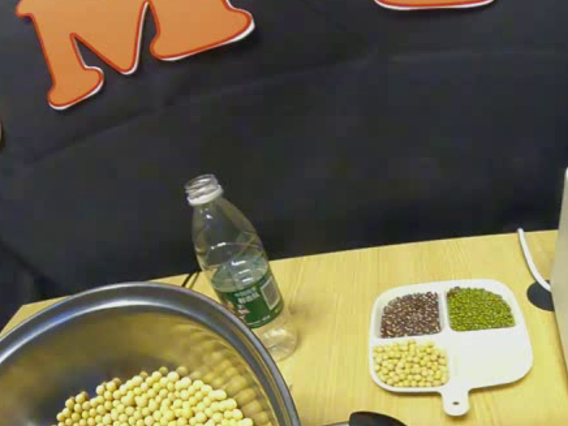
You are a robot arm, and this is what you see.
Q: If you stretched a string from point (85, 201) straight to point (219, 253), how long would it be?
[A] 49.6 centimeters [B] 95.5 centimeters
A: [A] 49.6 centimeters
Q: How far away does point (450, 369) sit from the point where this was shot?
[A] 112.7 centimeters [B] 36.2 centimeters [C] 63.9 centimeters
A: [B] 36.2 centimeters
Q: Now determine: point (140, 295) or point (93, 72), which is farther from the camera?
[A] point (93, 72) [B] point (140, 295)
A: [A] point (93, 72)
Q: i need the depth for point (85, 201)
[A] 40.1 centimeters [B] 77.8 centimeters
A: [B] 77.8 centimeters
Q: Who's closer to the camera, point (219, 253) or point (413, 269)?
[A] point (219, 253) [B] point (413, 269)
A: [A] point (219, 253)
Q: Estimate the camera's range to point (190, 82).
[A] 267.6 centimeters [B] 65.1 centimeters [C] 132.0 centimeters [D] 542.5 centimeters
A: [B] 65.1 centimeters
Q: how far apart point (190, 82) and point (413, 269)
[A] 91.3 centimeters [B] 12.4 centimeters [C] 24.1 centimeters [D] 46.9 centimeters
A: [D] 46.9 centimeters
